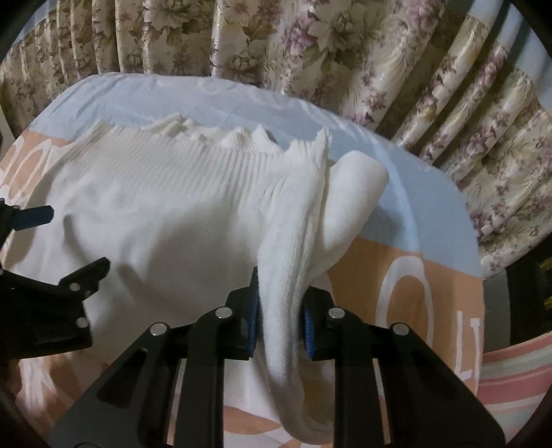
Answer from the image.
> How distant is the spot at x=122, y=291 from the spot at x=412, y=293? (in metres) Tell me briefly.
0.293 m or so.
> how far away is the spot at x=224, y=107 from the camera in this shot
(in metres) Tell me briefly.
0.290 m, roughly.
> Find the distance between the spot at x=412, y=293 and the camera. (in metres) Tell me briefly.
I'd estimate 0.199 m.
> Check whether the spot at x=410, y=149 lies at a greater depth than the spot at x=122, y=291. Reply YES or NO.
YES.
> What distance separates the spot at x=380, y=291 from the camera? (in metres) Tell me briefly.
Estimated at 0.193 m.
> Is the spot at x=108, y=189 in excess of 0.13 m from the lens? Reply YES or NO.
YES.
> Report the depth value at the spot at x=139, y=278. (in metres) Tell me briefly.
0.144 m.
